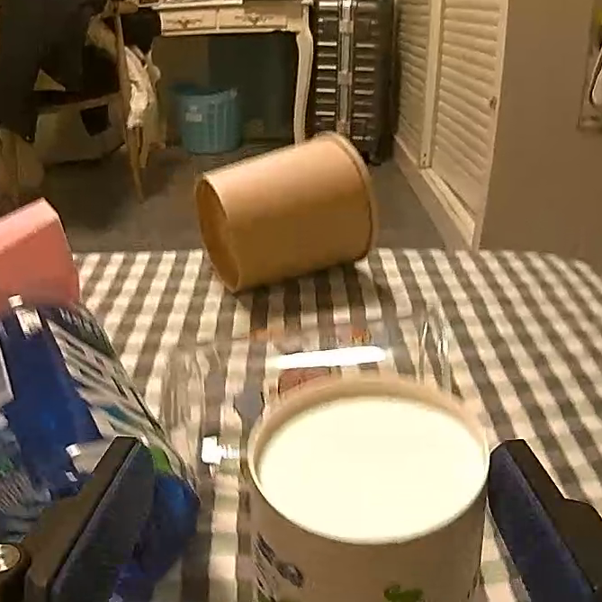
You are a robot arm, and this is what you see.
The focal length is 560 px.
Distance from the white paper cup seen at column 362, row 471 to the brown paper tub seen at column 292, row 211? About 8.3 inches.
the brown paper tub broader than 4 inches No.
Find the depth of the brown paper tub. About 12.1 inches.
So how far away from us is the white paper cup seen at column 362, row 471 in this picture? About 4.6 inches.
